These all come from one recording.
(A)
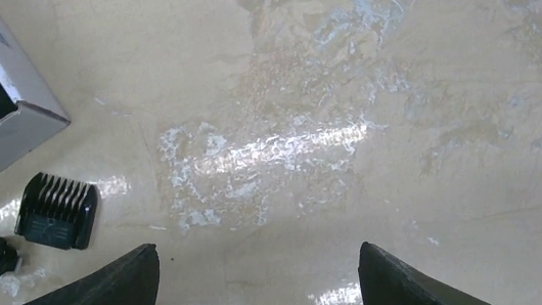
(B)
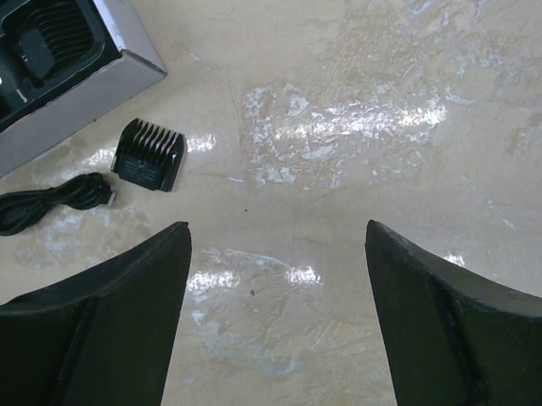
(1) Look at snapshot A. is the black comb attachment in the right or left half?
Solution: Left.
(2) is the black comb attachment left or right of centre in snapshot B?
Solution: Left.
